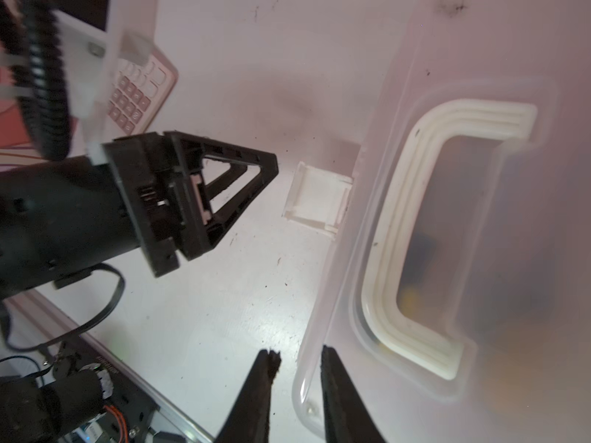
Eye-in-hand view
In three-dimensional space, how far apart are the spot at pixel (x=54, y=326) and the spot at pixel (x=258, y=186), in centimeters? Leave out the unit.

47.9

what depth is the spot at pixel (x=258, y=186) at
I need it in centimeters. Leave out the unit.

17.9

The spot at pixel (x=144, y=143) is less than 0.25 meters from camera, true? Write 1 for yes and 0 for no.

1

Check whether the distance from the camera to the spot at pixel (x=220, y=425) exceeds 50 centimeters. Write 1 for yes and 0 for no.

0

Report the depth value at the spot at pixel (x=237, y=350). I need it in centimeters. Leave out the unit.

29.9

